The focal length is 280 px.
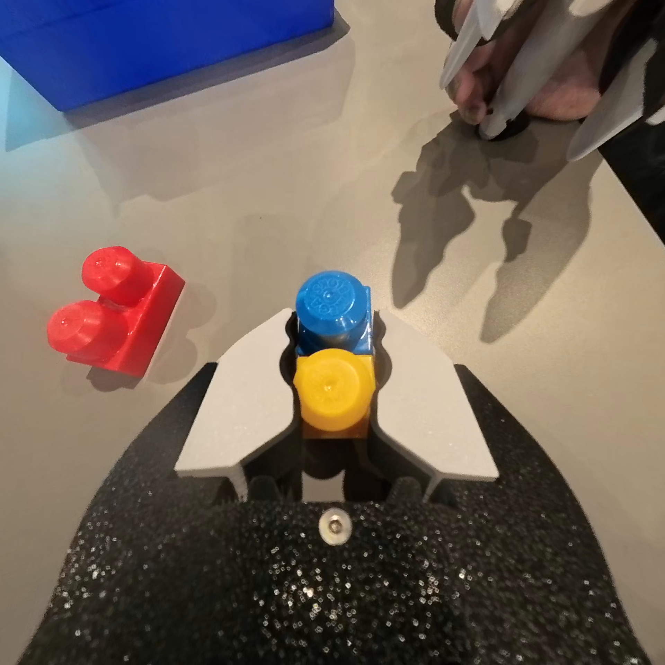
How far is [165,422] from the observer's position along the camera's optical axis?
0.239 feet

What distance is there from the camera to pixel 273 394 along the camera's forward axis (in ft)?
0.27

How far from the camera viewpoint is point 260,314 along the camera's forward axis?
0.18 m

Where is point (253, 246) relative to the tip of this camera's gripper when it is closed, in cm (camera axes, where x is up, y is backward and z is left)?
(5.3, -5.8, 5.8)

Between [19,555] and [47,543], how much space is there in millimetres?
15

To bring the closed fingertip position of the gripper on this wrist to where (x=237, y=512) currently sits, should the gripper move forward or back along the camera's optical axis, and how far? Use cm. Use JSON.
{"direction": "back", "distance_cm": 9.3}

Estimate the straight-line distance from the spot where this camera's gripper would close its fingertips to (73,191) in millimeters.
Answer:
270

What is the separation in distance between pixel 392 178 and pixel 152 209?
0.627 ft

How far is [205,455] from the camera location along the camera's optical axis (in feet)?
0.21

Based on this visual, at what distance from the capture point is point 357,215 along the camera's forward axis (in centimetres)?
20.1

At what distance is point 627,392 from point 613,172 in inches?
5.97

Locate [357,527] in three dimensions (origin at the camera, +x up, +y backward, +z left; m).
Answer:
(-0.035, -0.050, -0.005)

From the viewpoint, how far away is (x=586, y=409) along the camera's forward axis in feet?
0.47

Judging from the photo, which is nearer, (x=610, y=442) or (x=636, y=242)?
(x=610, y=442)

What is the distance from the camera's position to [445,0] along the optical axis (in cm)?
14.3

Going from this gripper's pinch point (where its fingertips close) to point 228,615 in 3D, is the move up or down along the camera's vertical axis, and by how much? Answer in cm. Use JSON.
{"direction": "down", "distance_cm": 5.0}

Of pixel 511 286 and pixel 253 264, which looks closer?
pixel 511 286

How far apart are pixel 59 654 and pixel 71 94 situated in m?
0.42

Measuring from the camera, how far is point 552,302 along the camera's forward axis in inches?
6.40

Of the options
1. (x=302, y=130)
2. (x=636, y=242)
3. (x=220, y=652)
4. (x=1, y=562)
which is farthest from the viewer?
(x=302, y=130)

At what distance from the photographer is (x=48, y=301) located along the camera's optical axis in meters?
0.20

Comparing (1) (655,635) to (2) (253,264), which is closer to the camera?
(1) (655,635)

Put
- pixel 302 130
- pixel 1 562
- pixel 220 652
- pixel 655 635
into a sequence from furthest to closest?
pixel 302 130 → pixel 1 562 → pixel 655 635 → pixel 220 652

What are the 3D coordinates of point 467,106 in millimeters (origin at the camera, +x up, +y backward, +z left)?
(147, -181, -88)

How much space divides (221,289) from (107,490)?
0.15 meters

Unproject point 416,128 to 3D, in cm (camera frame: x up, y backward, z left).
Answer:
(16.5, -22.5, -6.8)

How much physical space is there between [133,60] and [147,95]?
25 mm
